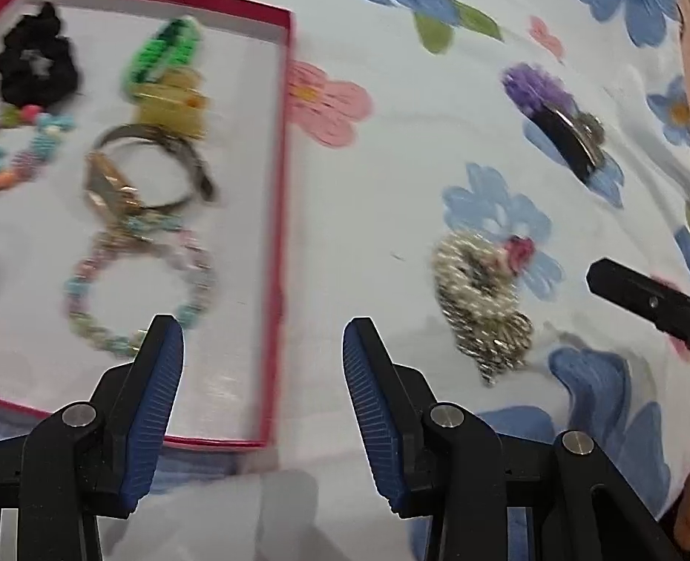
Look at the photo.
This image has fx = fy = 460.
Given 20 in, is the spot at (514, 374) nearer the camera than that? Yes.
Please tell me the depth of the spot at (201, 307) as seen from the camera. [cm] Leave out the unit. 19.3
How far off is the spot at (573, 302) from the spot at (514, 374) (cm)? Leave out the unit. 10.1
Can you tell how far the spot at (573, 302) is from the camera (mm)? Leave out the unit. 310
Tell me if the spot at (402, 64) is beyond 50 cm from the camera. No.
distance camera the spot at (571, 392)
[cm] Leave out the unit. 22.6
